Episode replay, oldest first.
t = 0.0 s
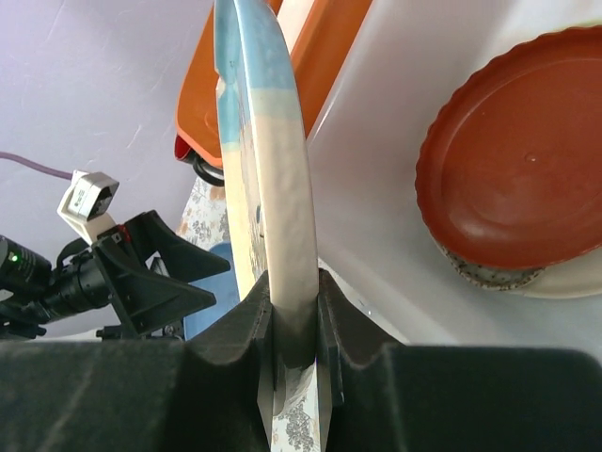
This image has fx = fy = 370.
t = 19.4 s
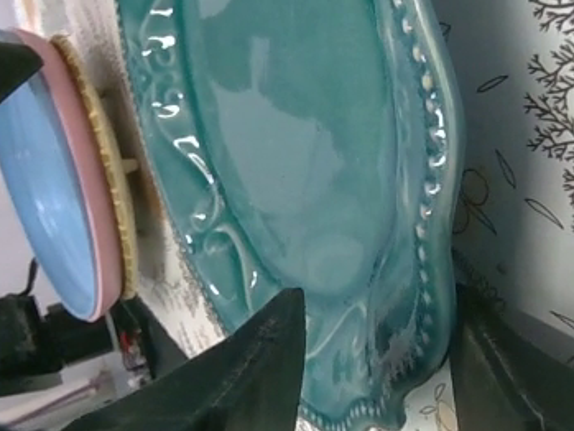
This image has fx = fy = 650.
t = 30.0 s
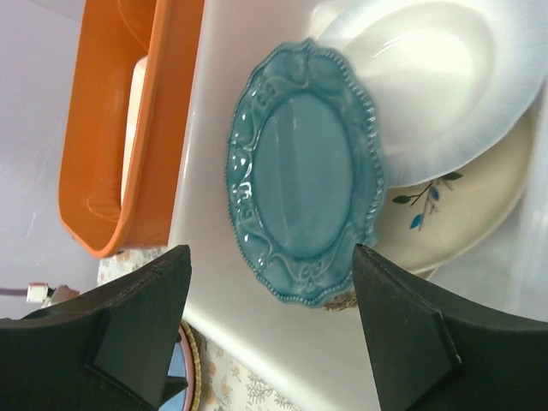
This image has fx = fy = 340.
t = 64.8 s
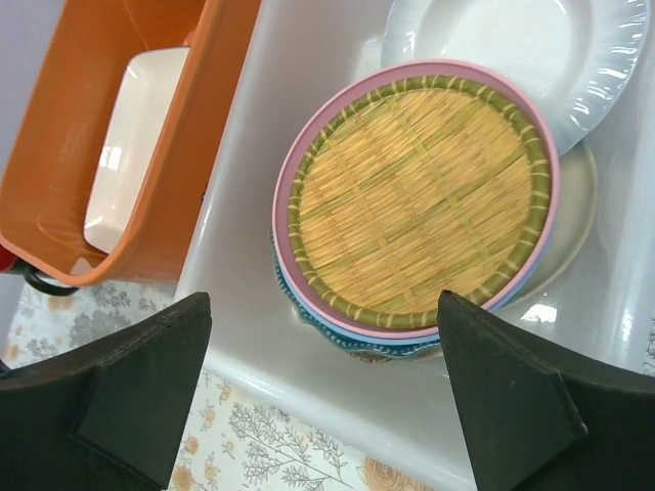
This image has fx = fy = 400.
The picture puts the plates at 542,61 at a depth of 28.3 centimeters.
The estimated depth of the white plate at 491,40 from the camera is 30.5 centimeters.
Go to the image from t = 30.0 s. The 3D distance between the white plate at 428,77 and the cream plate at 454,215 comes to 11.0 centimeters.
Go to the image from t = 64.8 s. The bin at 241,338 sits 34.2 centimeters from the camera.
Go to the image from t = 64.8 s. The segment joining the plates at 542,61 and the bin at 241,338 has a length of 31.4 centimeters.
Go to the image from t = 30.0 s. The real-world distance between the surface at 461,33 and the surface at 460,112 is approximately 6.0 centimeters.
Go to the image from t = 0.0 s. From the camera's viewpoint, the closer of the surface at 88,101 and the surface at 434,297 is the surface at 434,297.
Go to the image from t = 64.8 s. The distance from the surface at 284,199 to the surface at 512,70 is 19.6 centimeters.
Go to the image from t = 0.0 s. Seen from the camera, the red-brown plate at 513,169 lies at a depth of 27.3 centimeters.
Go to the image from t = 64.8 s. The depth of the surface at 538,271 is 27.6 centimeters.
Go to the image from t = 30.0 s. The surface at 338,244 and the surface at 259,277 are 10.0 centimeters apart.
